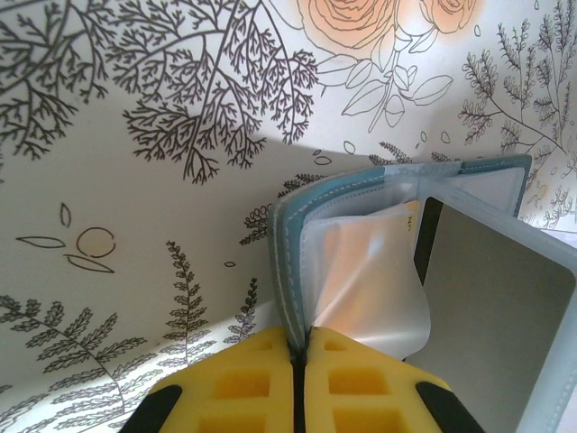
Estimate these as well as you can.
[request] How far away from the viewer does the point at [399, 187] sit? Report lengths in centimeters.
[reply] That's 11.5 cm.
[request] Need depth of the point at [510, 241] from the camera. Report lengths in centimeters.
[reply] Maybe 9.7 cm.
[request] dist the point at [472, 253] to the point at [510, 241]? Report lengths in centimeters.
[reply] Best guess: 1.2 cm.
